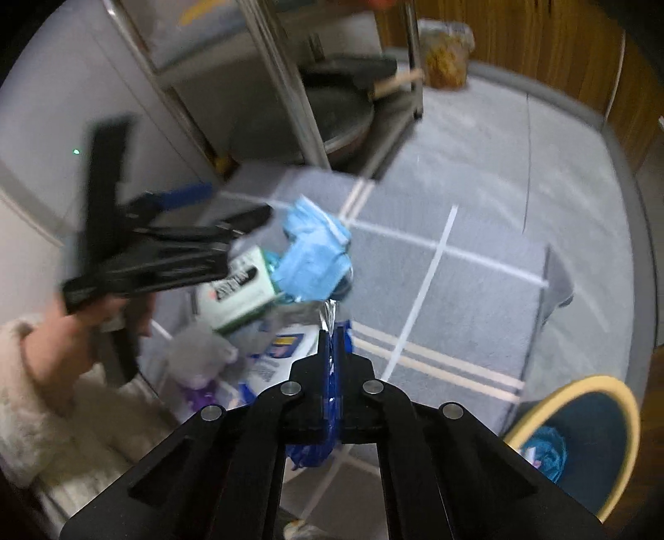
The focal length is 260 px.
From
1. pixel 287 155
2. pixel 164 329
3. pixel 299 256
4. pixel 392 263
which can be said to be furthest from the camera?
pixel 287 155

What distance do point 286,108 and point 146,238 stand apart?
25.8cm

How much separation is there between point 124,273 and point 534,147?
1.027 metres

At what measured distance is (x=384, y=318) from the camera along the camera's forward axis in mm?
256

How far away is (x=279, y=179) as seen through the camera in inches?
15.18

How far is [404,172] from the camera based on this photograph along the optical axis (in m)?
0.640

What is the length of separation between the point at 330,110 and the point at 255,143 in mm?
169

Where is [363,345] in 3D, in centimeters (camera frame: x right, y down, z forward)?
(3.2, 7.6, 24.9)

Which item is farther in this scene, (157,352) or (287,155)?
(287,155)

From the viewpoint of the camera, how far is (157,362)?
0.948 ft

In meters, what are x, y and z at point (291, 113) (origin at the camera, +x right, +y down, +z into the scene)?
(-0.054, -0.210, 0.295)

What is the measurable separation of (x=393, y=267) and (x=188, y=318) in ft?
0.910

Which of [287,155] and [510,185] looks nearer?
[287,155]

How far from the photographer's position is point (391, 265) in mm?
280

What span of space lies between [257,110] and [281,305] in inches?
21.64

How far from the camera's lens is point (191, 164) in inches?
22.18

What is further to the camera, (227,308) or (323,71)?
(323,71)

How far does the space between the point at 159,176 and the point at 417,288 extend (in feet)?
2.048

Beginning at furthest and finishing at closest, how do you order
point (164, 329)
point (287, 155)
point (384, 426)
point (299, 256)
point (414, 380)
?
point (287, 155) > point (164, 329) > point (299, 256) > point (414, 380) > point (384, 426)

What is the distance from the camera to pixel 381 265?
283mm

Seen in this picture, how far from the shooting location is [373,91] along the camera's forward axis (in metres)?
0.484

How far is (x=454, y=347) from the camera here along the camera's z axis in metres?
0.224

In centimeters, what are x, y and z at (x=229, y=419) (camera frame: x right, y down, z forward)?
(-3.2, 4.7, 6.6)
